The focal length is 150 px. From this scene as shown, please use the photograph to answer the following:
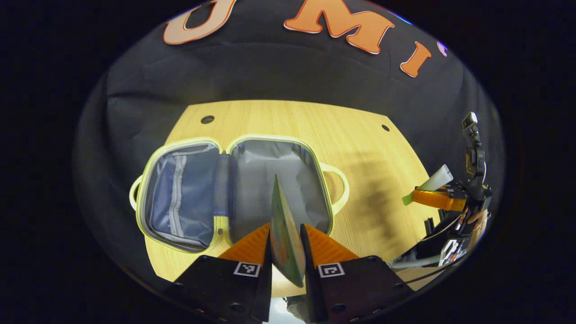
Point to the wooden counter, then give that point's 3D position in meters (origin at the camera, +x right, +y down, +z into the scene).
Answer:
[360, 148], at (0.285, -0.073, 0.507)

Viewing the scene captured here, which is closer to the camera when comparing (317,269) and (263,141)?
(317,269)

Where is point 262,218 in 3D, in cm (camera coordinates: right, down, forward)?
(-5.7, 13.9, 30.0)

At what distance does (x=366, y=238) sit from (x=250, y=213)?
0.320 metres

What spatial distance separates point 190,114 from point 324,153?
0.550 meters

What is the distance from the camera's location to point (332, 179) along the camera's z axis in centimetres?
39.1

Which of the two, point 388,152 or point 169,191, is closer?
point 169,191

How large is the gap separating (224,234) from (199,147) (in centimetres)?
25.1

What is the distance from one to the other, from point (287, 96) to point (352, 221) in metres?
0.586

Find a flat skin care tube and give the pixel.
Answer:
(285,230)

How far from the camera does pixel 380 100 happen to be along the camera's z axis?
595 millimetres

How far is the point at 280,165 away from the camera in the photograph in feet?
1.282

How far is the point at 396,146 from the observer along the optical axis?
58.0 centimetres

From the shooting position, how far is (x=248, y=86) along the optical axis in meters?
0.478

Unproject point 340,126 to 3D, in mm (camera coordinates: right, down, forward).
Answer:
(223, -184, 557)

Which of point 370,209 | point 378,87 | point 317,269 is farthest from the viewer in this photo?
point 378,87

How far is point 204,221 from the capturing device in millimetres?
260

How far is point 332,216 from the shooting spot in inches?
10.58

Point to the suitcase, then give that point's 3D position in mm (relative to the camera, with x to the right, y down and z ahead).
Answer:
(234,191), at (-124, 73, 317)

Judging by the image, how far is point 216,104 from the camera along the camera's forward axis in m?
0.509
